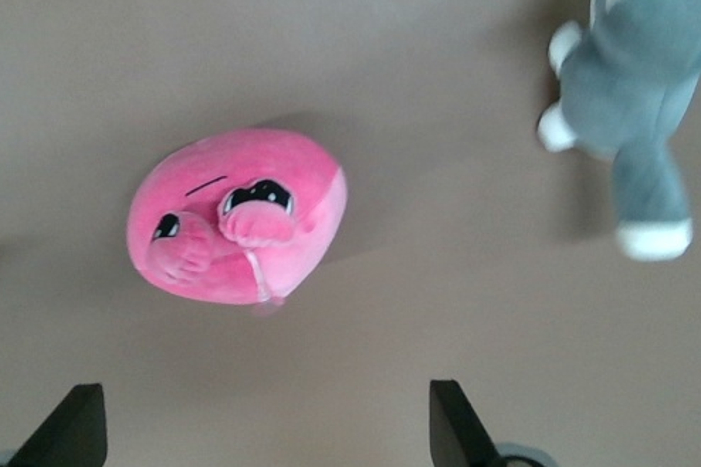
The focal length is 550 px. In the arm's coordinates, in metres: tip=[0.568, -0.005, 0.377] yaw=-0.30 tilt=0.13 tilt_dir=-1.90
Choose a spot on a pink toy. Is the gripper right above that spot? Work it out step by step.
Pink toy: pixel (236, 216)
Spot straight below the gripper: (286, 201)
Offset right in the image ≈ -0.032 m
Offset up in the image ≈ -0.007 m
Image right, in the arm's axes = (cos(yaw), sin(yaw)) = (cos(-0.30), sin(-0.30)) = (0.955, -0.296)
Image up, in the arm's axes = (-sin(yaw), cos(yaw)) = (0.296, 0.955)
Move = offset right × image right + offset up × image up = -0.032 × (0.955, -0.296) + (-0.007) × (0.296, 0.955) = (-0.033, 0.003) m
Target = tip + move = (0.568, -0.005) + (-0.033, 0.003) = (0.535, -0.002) m
Distance to move = √((-0.033)² + 0.003²) = 0.033 m
Lined up (within 0.02 m)? 0.033 ≥ 0.02, so no
